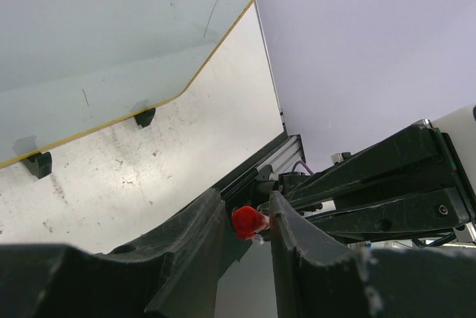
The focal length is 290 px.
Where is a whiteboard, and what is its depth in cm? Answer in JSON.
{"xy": [83, 62], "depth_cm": 20.7}
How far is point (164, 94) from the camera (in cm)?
38.2
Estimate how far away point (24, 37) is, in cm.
15.5
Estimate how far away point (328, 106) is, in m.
0.777
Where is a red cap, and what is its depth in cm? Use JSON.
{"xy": [248, 220], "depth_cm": 12.4}
